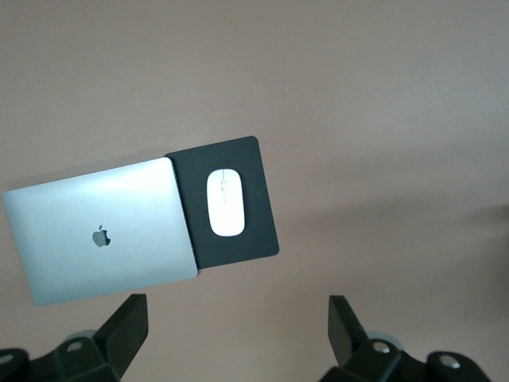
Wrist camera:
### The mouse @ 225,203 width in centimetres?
5.9 centimetres

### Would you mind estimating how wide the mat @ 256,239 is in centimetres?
14.7 centimetres

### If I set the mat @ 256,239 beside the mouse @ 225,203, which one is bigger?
the mat

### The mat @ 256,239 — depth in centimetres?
53.4 centimetres

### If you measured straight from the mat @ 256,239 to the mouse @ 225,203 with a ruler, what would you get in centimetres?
8.5 centimetres

